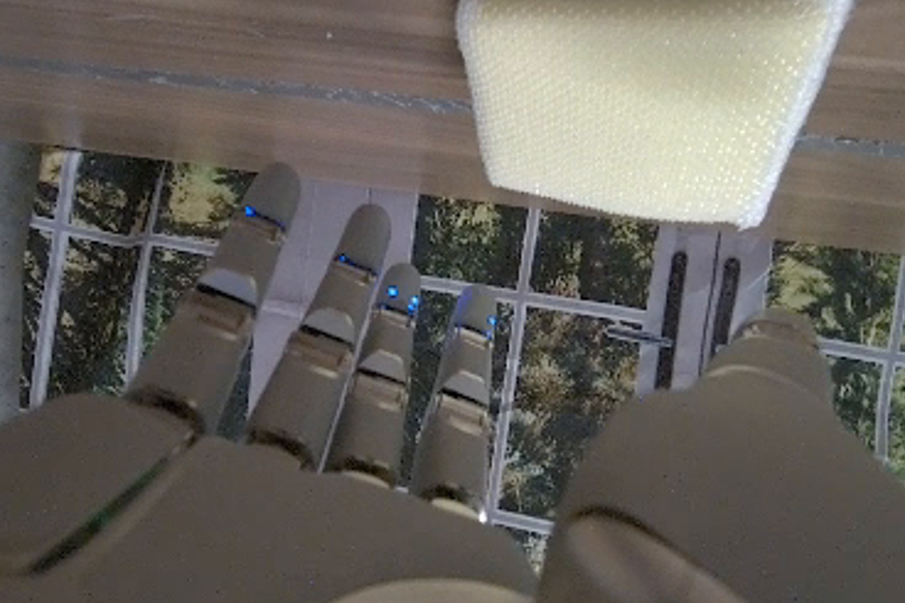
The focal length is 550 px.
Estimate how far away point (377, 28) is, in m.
0.204
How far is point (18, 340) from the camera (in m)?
0.652
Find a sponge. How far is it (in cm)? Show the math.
Location: (576, 82)
Edges: (475, 115), (813, 97)
Span in pixels = √((813 − 475)² + (115 − 97)²) = 338 px
Physical span ≈ 9.8 cm
Distance = focal length × physical span / span in pixels = 550 × 9.8 / 338 = 15.9 cm
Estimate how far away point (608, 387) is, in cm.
51.5
